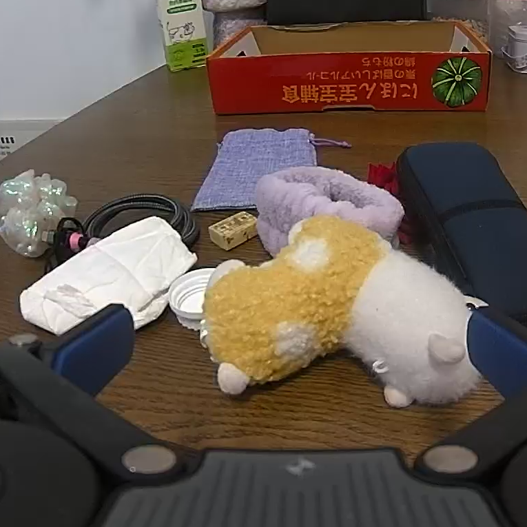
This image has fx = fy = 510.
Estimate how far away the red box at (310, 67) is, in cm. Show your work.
Real span ≈ 32.0 cm
Opposite edges: (207, 69), (489, 66)
Apparent span = √((489 - 207)² + (69 - 66)²) = 282 px
Distance from the camera = focal length × real span / apparent span = 510 × 32.0 / 282 = 57.9 cm
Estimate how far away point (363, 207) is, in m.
0.287
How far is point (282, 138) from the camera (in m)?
0.496
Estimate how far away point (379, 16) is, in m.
0.763
